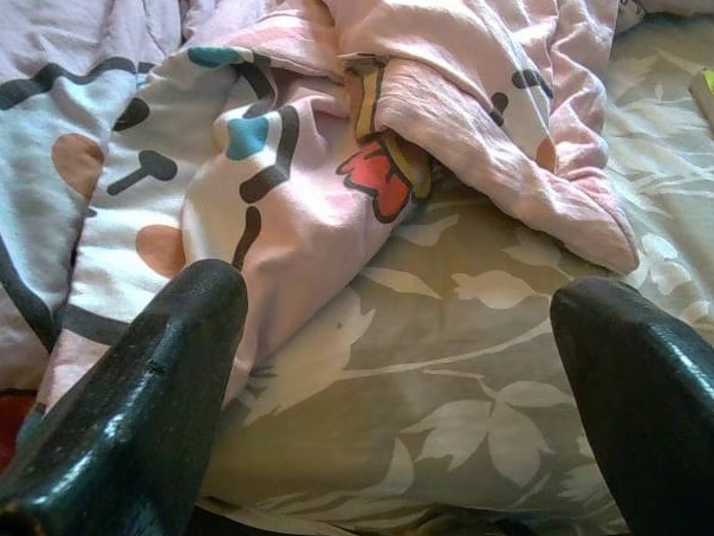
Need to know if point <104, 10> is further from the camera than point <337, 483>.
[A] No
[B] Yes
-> B
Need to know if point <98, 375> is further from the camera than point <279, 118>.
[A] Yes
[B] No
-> B
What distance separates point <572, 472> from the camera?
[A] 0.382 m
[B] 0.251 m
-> B
